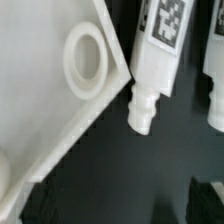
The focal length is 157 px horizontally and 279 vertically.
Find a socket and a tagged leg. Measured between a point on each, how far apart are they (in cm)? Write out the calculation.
Socket: pixel (85, 60), depth ≈ 14.4 cm
Tagged leg: pixel (157, 60), depth ≈ 11.8 cm
Difference in the image plane ≈ 5.9 cm
Depth difference = 14.4 - 11.8 = 2.6 cm
Straight-line distance = √(difference in the image plane² + depth difference²) = √(5.9² + 2.6²) = 6.4 cm
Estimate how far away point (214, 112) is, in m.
0.142
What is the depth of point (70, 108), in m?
0.153
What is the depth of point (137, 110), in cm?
13.1
